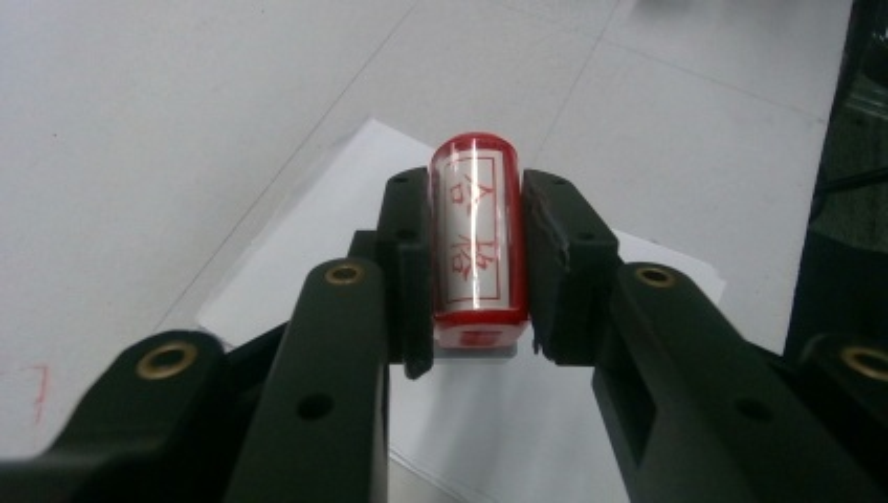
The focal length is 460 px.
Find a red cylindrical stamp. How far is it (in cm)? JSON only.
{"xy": [478, 273], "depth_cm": 10.1}
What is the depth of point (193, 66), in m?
0.21
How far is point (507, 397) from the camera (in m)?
0.15
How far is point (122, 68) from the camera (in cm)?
21.4
